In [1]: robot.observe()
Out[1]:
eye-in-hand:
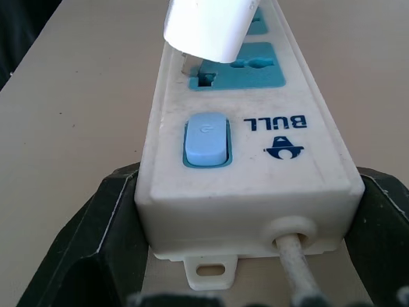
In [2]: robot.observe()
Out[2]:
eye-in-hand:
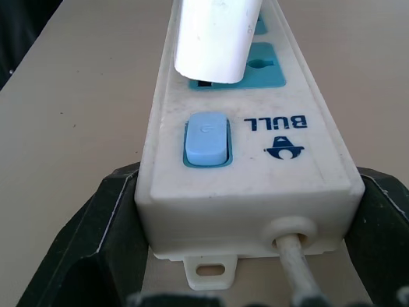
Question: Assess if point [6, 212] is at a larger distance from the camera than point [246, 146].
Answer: yes

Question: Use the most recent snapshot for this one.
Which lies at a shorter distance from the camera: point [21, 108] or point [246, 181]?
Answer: point [246, 181]

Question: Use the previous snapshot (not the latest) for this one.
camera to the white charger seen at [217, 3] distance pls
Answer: 0.076 m

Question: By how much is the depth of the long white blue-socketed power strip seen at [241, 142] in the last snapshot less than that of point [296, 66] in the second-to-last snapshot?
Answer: 0.026 m

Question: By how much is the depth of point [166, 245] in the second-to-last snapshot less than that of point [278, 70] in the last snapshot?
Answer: 0.020 m

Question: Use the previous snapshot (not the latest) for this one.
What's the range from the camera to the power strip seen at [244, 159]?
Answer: 0.078 m

